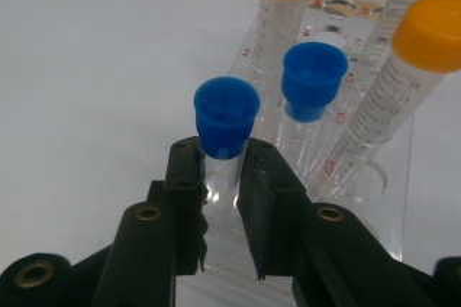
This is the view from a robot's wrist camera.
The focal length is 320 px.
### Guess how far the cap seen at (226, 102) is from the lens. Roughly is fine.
7 centimetres

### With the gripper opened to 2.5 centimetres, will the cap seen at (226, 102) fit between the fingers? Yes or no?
Yes

